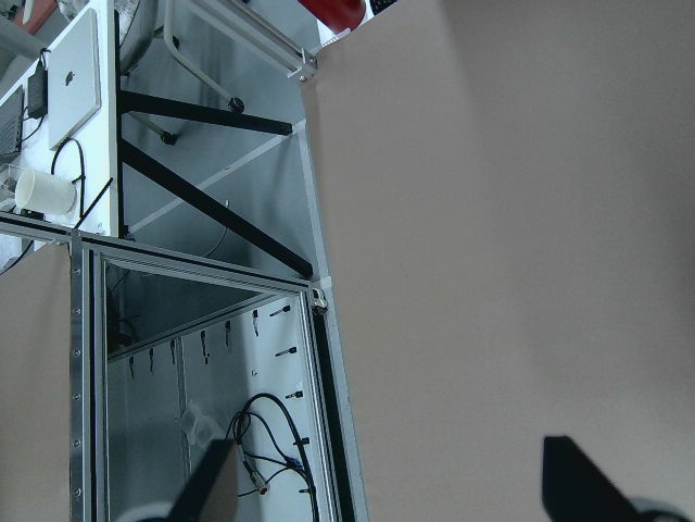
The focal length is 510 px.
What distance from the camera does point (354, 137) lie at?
0.626 meters

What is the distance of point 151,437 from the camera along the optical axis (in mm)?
1840

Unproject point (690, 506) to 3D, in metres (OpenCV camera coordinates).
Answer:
(0.259, 0.184, 0.379)

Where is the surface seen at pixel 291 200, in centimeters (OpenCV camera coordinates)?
(-19.7, -22.0, 176.3)

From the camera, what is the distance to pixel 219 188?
1998 mm

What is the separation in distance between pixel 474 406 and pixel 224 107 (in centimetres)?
185.2

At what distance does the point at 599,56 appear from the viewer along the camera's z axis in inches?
19.13

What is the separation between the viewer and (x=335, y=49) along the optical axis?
660 millimetres

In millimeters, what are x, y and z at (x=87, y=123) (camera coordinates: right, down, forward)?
(-610, -328, 1180)

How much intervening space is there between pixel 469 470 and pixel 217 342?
4.552ft

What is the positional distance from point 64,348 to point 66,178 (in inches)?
18.26

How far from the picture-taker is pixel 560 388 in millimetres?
445

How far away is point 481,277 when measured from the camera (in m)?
0.506

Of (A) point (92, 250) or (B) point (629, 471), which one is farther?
(A) point (92, 250)

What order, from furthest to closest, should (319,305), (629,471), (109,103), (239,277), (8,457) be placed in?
(319,305) → (239,277) → (109,103) → (8,457) → (629,471)

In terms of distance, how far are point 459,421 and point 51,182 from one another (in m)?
1.048

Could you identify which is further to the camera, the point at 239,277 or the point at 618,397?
the point at 239,277

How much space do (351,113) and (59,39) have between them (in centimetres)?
110.1

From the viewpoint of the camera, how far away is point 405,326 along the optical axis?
54.0cm

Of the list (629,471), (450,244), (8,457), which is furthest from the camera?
(8,457)

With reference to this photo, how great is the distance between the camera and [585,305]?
44.7 cm

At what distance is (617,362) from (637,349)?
1.9 cm

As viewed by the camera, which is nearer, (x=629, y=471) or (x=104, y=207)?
(x=629, y=471)
